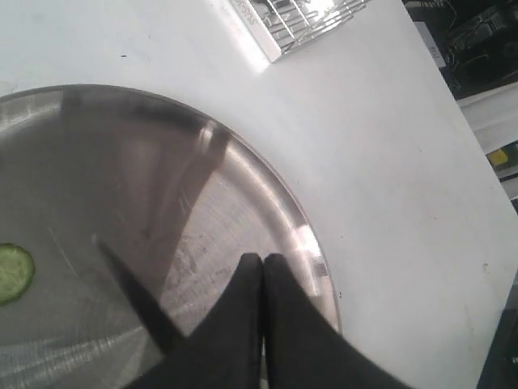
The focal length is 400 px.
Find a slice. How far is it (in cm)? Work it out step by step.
Location: (12, 273)
Edge pixels: (17, 245), (17, 298)
Apparent size = 298 − 245 = 53 px
Actual size ≈ 2.3 cm
Depth = focal length × actual size / apparent size = 400 × 2.3 / 53 = 17.4 cm
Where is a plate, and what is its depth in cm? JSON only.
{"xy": [244, 186], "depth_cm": 27.1}
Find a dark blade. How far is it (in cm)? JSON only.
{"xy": [133, 296], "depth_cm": 20.6}
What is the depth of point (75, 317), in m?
0.186
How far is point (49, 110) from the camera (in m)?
0.206
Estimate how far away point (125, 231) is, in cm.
21.5
